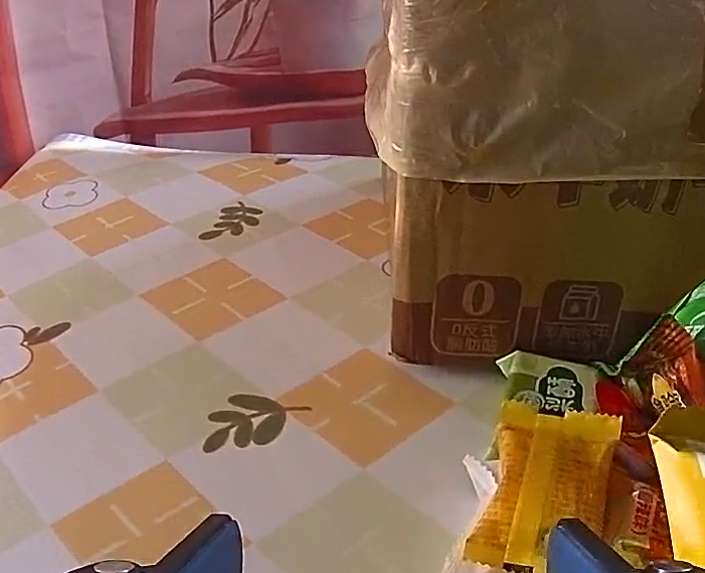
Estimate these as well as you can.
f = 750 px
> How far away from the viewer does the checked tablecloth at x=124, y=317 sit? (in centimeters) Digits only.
37.3
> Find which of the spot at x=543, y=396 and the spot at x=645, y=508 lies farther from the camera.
spot at x=543, y=396
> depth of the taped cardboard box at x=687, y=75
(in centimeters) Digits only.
25.1
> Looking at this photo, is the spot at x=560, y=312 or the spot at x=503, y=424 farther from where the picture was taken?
spot at x=560, y=312
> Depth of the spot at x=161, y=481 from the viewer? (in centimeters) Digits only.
28.3
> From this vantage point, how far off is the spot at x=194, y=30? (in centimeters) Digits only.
67.6
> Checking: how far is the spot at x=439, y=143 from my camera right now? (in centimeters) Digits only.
27.4
